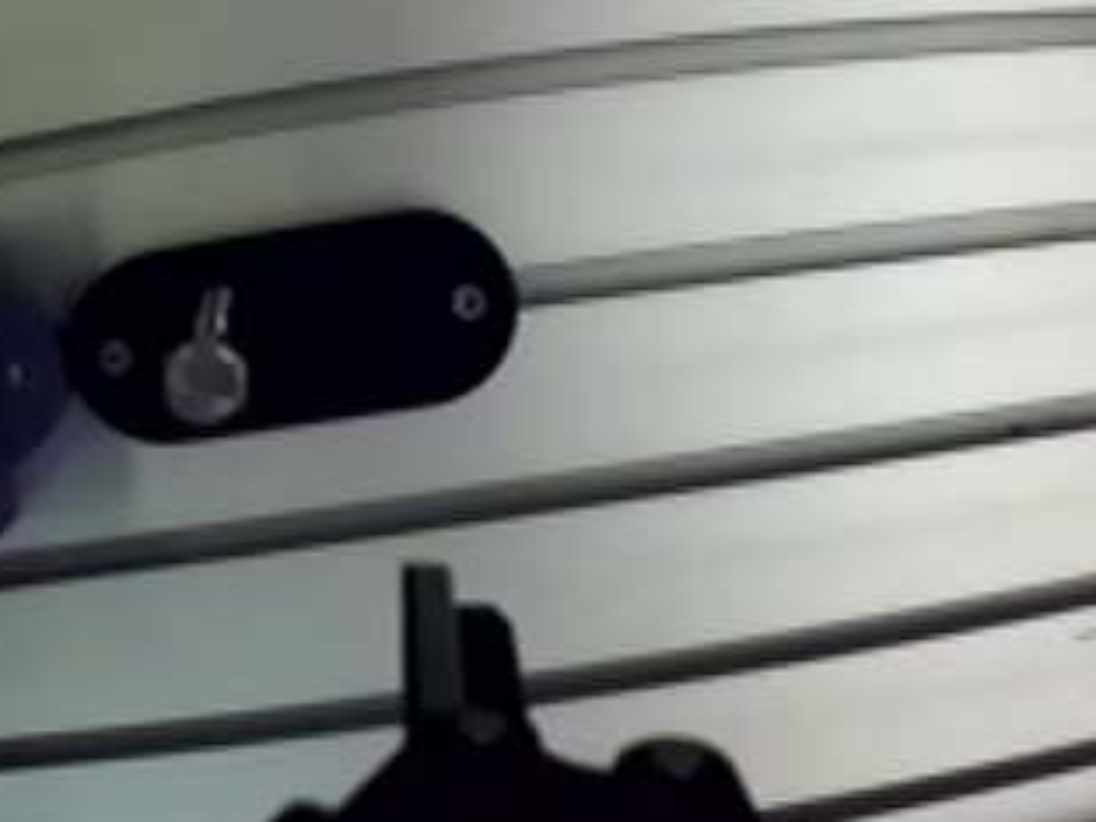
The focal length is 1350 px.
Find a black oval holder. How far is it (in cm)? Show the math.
Position in the image: (376, 299)
Opposite edges: (64, 365), (517, 291)
Size in pixels = √((517 − 64)² + (365 − 291)²) = 459 px
Real size ≈ 10.6 cm
Depth = focal length × real size ÷ size in pixels = 1350 × 10.6 ÷ 459 = 31.2 cm
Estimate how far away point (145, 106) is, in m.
0.30
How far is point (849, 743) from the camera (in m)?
0.34
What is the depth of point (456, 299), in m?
0.30
